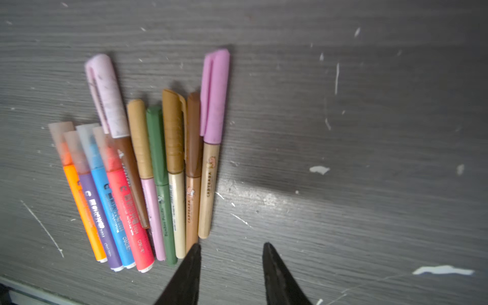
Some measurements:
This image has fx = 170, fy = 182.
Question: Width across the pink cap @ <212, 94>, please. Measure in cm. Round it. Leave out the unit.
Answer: 2

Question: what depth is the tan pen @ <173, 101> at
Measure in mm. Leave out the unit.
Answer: 123

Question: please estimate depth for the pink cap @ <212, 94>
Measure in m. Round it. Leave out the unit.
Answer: 0.12

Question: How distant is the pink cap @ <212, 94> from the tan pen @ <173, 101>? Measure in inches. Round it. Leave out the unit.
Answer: 1

